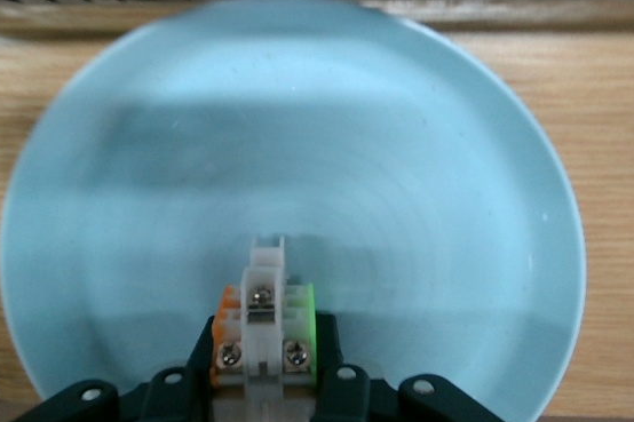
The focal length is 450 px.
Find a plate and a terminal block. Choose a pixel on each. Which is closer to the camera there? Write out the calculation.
Plate: pixel (296, 146), depth ≈ 15.4 cm
Terminal block: pixel (264, 312), depth ≈ 12.3 cm
Comparison: 12.3 < 15.4
Closer: terminal block
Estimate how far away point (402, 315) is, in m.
0.16
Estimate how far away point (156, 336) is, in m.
0.17
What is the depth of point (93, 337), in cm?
16.6
